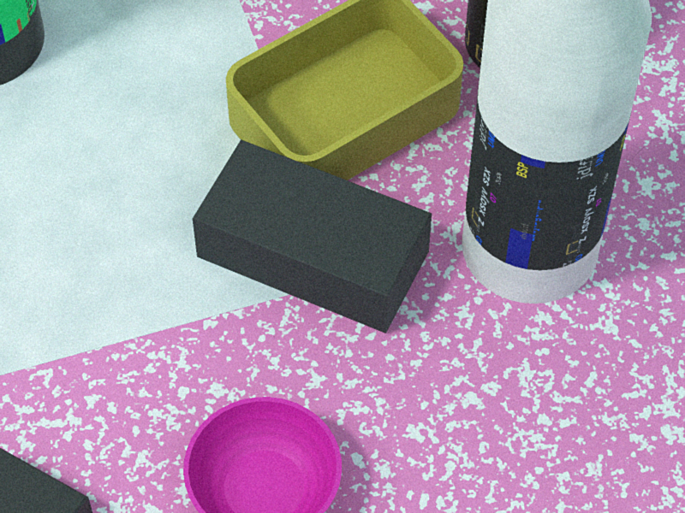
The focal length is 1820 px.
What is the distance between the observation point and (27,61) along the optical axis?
124.1cm

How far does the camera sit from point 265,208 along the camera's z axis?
1.130m

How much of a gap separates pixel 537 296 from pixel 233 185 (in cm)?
20.3

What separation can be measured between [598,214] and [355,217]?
15.0 cm

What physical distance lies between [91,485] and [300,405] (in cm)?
13.4

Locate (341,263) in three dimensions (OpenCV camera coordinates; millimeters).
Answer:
(-1, 4, 1108)

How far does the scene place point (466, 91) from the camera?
4.059 ft

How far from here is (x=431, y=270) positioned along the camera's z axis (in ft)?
3.809

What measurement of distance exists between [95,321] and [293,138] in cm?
18.5

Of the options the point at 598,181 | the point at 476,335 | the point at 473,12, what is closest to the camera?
the point at 598,181

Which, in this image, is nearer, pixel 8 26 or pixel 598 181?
pixel 598 181

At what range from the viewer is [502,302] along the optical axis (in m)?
1.149

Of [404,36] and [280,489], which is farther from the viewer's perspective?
[404,36]

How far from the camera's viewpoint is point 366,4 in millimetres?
1232

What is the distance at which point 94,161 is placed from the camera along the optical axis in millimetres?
1205

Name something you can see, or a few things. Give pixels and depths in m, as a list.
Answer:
- box (312,235): 1.119 m

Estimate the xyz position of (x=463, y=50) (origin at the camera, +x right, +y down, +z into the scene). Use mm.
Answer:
(84, -142, 1256)

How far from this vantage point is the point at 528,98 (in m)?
0.976
